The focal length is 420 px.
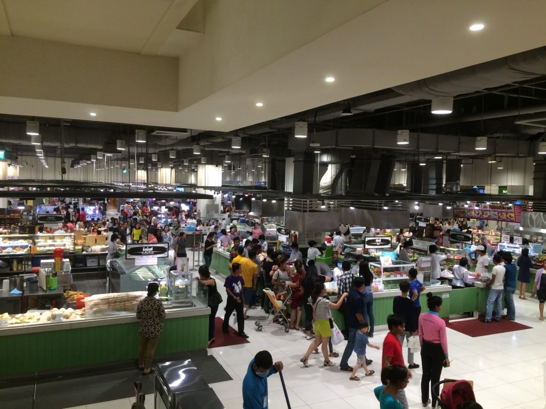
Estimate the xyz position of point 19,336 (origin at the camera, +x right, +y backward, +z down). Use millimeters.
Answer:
(-3767, -6254, 1969)

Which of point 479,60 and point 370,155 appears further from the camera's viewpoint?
point 370,155

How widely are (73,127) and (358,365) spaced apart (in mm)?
11661

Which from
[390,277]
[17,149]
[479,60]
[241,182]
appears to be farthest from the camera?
[241,182]

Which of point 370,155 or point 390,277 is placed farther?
point 370,155

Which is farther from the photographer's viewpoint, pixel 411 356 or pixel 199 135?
pixel 199 135

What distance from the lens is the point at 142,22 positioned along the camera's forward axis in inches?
141

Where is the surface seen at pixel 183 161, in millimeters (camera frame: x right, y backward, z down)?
(-4693, -21984, -2242)

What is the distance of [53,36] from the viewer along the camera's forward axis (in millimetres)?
3883

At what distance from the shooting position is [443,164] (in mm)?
15867

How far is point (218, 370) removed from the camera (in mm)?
6984

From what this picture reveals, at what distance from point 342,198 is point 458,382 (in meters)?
5.57

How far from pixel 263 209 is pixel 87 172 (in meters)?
15.9

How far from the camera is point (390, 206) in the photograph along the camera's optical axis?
518 inches

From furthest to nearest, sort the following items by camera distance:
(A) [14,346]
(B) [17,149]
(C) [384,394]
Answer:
(B) [17,149] → (A) [14,346] → (C) [384,394]

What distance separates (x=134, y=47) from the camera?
418 cm

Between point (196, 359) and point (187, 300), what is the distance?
103 cm

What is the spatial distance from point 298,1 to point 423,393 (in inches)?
224

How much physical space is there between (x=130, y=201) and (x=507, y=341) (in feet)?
96.1

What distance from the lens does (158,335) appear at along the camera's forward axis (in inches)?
261

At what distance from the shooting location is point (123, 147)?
37.3ft

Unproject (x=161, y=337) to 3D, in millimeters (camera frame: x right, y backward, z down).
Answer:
(-1902, -7199, 2276)

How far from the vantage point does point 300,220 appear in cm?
1129
